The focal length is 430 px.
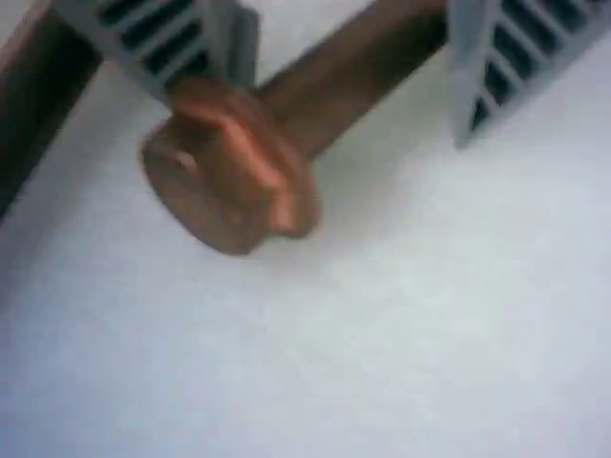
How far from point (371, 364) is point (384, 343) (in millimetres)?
10

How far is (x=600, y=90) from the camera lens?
0.121m

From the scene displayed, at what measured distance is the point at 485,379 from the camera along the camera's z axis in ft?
0.535

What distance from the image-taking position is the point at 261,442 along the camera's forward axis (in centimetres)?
17.0

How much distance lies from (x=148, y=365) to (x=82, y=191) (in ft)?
0.213

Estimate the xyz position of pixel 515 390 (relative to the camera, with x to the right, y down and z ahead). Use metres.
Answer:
(0.081, 0.062, 0.167)

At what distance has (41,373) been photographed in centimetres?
14.7

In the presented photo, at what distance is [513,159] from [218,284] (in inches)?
3.85

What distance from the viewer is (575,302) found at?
0.151 m

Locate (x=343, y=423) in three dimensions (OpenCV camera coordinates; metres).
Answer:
(0.015, 0.076, 0.168)

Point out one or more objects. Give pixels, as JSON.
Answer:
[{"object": "copper bolt", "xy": [229, 176]}]

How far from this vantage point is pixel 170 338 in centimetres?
14.5

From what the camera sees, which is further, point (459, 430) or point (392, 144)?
point (459, 430)

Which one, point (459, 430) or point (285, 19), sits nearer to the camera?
point (285, 19)

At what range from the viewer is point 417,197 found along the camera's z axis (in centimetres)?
13.1

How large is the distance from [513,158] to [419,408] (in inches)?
3.95

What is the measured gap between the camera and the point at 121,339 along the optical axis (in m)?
0.144
